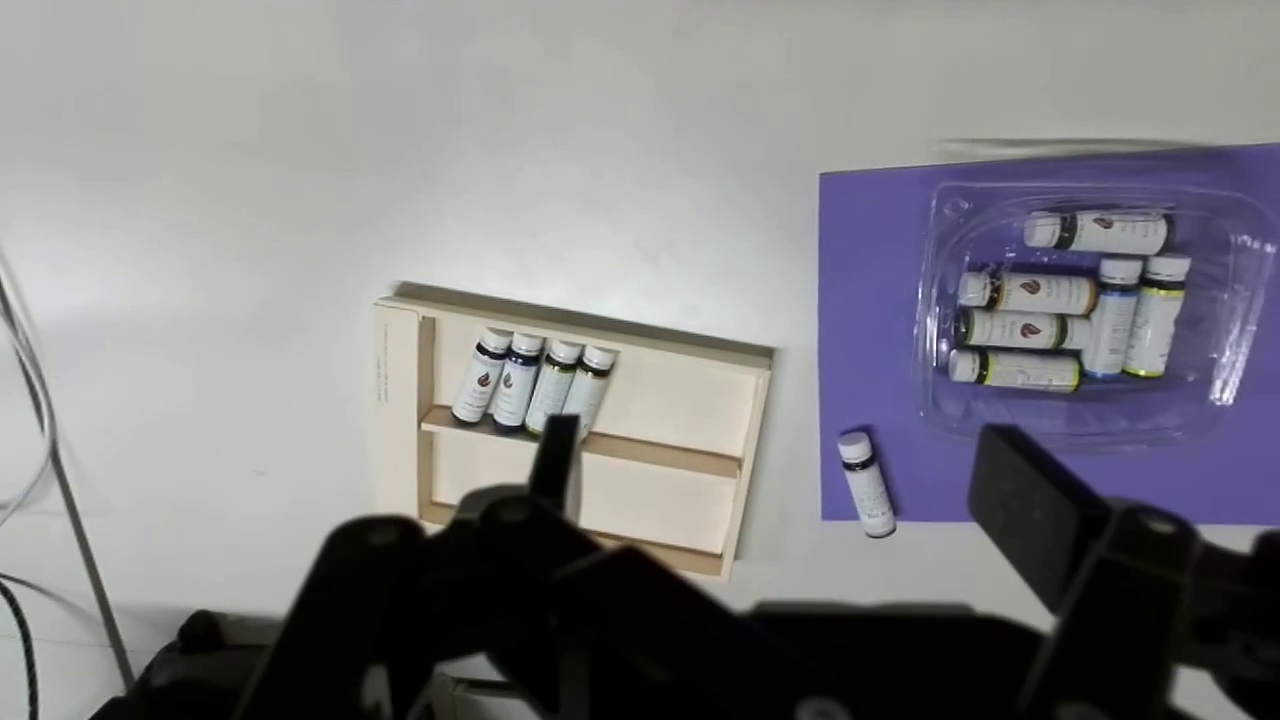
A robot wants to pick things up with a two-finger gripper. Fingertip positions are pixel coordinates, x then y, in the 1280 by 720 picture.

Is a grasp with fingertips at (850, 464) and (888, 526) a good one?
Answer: No

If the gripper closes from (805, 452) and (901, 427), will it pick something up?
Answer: Yes

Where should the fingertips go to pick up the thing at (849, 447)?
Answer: [[835, 487], [897, 470]]

